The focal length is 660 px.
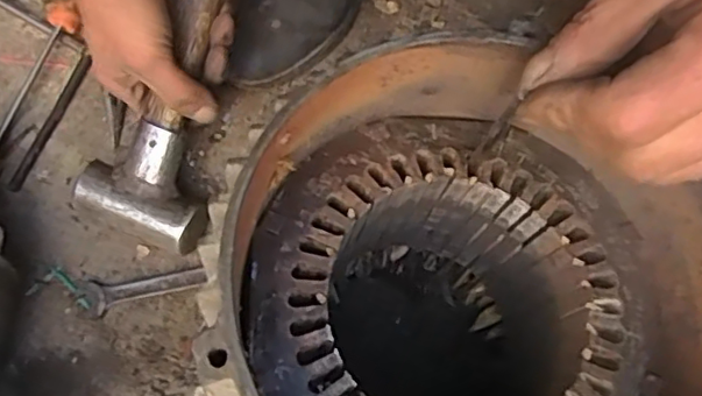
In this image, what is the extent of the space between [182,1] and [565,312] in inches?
11.97

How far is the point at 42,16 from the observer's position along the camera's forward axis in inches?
21.60

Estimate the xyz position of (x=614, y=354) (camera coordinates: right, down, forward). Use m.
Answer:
(0.114, 0.068, 0.291)

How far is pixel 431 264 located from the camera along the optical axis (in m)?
0.446

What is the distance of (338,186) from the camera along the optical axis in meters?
0.304

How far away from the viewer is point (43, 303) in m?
0.468

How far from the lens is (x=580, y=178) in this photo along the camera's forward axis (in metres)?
0.321

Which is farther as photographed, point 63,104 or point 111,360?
point 63,104

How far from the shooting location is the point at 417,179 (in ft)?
1.016

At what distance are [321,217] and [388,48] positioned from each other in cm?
8.0

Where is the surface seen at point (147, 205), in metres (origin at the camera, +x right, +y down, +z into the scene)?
(-0.140, 0.006, 0.453)

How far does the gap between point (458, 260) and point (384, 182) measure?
0.114m

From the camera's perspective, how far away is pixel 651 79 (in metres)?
0.208

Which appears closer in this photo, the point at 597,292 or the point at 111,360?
the point at 597,292

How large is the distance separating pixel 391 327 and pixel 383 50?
252mm

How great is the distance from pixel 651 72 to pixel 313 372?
0.166 m

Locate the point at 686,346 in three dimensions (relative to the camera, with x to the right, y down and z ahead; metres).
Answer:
(0.140, 0.062, 0.281)

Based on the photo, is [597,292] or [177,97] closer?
[597,292]

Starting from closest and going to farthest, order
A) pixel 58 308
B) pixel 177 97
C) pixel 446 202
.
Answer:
pixel 446 202
pixel 177 97
pixel 58 308

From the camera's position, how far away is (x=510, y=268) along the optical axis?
0.361 metres

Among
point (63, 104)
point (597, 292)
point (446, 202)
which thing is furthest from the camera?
point (63, 104)

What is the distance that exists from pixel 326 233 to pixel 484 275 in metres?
0.139

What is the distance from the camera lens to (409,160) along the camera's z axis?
0.314m
